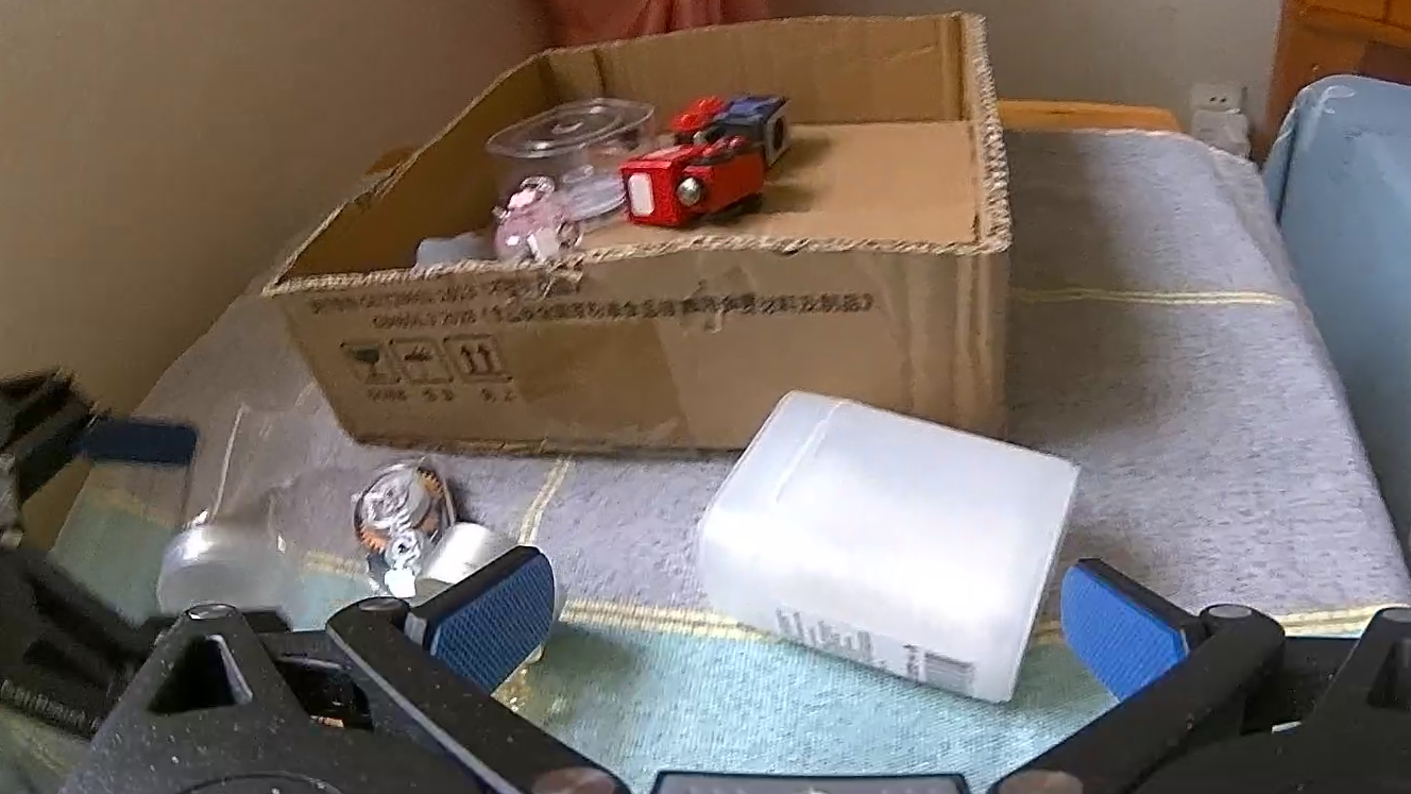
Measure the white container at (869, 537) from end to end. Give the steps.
True span ~ 8.2 cm
Edge pixels: (718, 492), (1042, 586)
Span in pixels = sqrt((1042 - 718)**2 + (586 - 492)**2) = 337 px
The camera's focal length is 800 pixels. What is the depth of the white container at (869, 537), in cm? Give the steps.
Depth = focal length * true span / span in pixels = 800 * 8.2 / 337 = 19.5 cm
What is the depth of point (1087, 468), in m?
0.24
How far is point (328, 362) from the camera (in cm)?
25.4
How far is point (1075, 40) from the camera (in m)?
1.01
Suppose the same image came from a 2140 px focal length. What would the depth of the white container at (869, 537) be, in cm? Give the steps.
Depth = focal length * true span / span in pixels = 2140 * 8.2 / 337 = 52.1 cm
